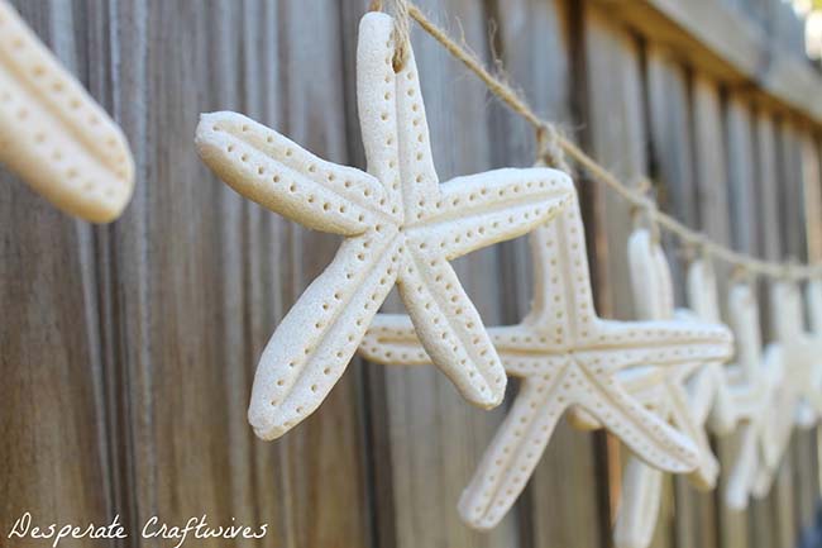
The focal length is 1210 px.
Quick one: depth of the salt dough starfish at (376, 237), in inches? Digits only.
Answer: 11.7
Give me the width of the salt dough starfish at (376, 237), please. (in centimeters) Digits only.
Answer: 10.0
